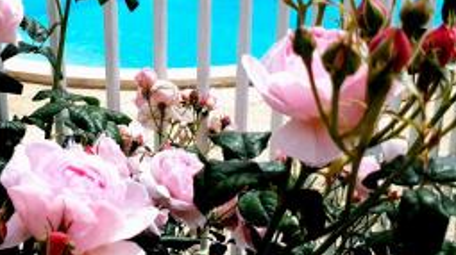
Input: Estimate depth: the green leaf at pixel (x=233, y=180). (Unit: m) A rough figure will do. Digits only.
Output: 0.67
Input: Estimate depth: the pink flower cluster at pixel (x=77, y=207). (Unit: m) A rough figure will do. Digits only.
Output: 0.65
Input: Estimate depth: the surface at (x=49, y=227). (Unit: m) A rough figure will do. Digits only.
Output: 0.65
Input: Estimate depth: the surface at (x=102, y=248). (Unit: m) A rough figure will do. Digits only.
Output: 0.66
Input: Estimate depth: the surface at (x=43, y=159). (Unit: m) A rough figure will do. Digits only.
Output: 0.66
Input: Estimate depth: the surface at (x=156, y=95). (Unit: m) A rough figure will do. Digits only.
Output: 0.80
